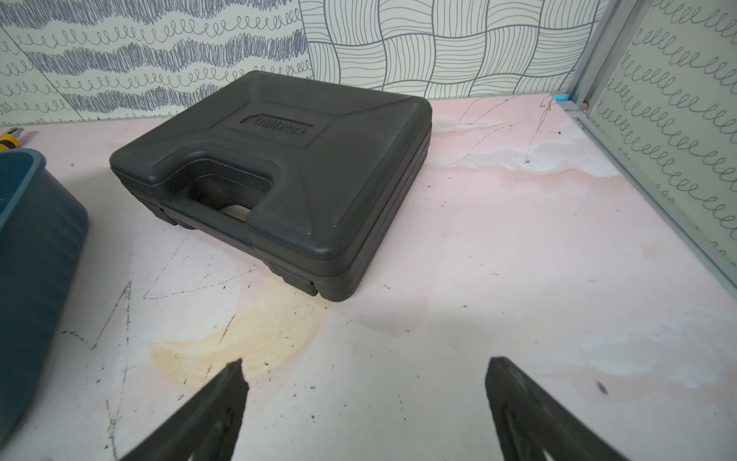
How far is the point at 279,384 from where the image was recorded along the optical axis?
0.16 metres

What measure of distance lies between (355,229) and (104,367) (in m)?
0.19

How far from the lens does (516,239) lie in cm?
21.3

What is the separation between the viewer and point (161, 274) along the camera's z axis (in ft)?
0.71

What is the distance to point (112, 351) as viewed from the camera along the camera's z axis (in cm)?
17.9

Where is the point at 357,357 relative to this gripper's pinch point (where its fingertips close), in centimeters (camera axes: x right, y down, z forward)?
(-0.5, 2.8, 7.1)

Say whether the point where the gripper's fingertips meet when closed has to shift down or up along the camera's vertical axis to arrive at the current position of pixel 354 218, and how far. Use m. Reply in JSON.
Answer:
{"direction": "up", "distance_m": 0.055}

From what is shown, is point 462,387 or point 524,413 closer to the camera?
point 524,413

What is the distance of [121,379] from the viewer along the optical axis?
0.17m

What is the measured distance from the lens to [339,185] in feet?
0.55

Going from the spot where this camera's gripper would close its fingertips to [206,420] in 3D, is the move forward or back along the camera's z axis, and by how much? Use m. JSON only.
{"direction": "back", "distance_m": 0.022}

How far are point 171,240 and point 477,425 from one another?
275 mm

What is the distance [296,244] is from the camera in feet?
0.48

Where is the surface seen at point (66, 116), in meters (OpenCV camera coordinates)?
(-0.502, -0.171, 0.434)

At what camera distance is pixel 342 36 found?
1.133ft

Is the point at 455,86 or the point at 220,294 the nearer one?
the point at 220,294

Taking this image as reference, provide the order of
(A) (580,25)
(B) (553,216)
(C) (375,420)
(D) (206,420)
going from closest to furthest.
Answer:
(D) (206,420)
(C) (375,420)
(B) (553,216)
(A) (580,25)

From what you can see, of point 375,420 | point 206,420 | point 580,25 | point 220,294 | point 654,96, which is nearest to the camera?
point 206,420

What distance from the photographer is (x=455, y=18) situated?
0.33 m

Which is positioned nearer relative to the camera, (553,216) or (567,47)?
(553,216)

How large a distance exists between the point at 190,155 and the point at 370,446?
0.23m

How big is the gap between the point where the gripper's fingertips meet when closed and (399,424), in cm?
7.3

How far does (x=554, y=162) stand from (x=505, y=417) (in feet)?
0.87

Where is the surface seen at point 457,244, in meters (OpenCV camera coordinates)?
(0.077, 0.014, 0.214)

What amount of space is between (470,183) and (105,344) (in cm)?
32.0

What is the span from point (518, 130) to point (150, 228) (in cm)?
40.8

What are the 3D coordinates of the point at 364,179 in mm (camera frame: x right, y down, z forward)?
(0, -28, 171)
